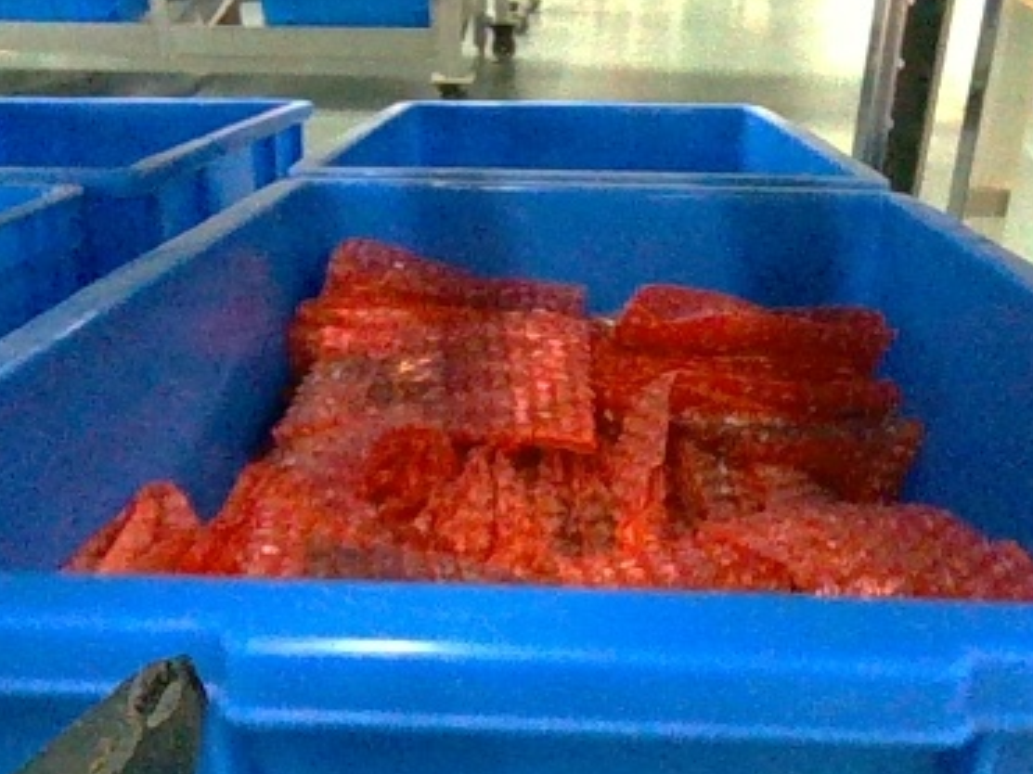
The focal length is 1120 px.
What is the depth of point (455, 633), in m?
0.19
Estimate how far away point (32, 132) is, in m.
1.07
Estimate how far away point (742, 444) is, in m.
0.52
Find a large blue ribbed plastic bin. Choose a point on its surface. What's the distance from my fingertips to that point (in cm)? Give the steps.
Where the fingertips would meet: at (644, 709), depth ≈ 10.1 cm
Large blue ribbed plastic bin: at (466, 137), depth ≈ 105.2 cm
Ahead = object depth − fingertip depth = 105.2 − 10.1 = 95.1 cm
Right of the fingertips ≈ -8.3 cm
Down from the fingertips ≈ -32.3 cm
Total distance = √(ahead² + right² + down²) = √(95.1² + (-8.3)² + (-32.3)²) = 100.8 cm
